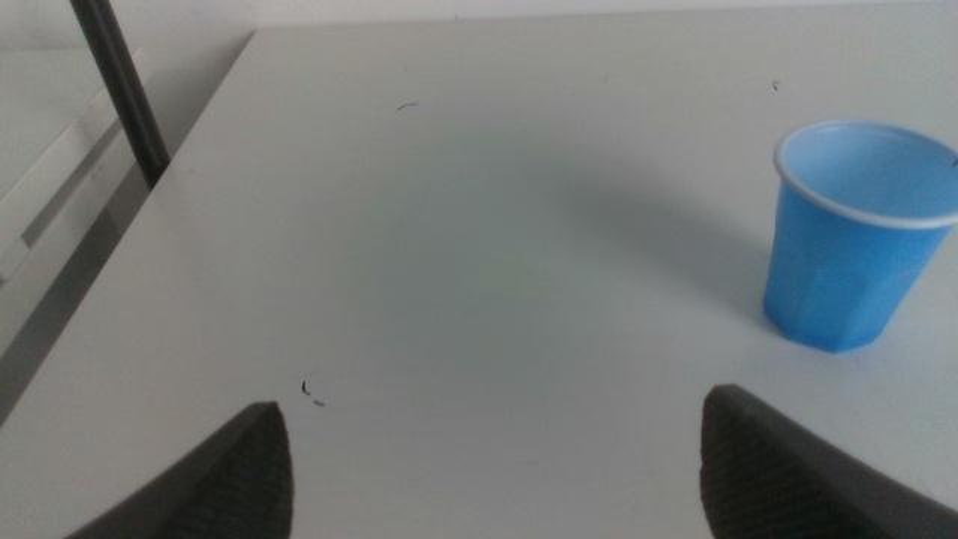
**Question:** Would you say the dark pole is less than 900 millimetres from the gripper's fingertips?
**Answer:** Yes.

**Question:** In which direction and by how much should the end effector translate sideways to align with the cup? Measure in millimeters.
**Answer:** 130 millimetres to the right.

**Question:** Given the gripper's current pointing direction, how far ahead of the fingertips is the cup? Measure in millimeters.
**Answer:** 127 millimetres.

